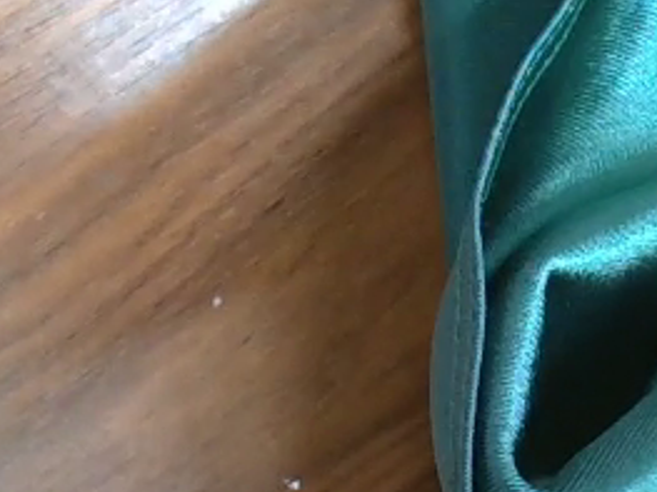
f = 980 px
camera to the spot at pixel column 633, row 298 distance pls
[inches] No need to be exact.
7
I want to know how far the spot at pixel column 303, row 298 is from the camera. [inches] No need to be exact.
8
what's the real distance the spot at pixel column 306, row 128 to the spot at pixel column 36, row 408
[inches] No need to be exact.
3
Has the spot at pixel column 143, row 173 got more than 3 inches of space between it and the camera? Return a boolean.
True
